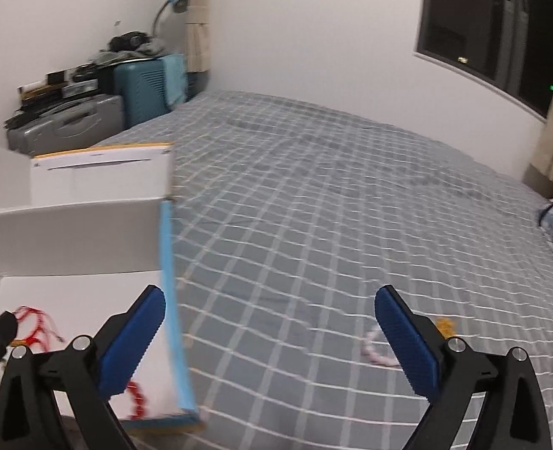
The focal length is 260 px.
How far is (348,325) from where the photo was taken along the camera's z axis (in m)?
0.32

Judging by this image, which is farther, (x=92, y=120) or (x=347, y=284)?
(x=92, y=120)

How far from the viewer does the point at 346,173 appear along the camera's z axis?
28.91 inches

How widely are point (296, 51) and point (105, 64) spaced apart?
81.5 centimetres

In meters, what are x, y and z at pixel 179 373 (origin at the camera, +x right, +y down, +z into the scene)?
(-0.062, 0.097, 0.141)

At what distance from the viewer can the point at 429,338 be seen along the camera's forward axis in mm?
71

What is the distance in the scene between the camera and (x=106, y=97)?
0.72m

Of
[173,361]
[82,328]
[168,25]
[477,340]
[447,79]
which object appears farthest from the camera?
[168,25]

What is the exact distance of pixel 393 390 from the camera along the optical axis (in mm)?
243

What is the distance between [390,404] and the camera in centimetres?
23.0

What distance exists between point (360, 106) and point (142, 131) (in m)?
0.90

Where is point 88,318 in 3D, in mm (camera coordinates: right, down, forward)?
(-238, 121, 253)

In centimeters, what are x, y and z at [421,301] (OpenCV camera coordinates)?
(23.4, 12.5, 36.4)

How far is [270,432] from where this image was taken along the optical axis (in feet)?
0.66

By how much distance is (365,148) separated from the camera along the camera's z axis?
0.88 m

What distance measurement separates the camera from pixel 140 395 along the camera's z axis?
20.3cm

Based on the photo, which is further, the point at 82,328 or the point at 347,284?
the point at 347,284

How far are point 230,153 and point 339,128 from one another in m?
0.48

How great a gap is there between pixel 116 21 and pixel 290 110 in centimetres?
93.4

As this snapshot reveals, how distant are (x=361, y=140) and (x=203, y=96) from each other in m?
0.76

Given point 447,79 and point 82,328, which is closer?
point 82,328

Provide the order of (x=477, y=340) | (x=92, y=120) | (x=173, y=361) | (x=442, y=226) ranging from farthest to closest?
(x=92, y=120) → (x=442, y=226) → (x=477, y=340) → (x=173, y=361)

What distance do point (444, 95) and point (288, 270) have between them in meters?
1.07
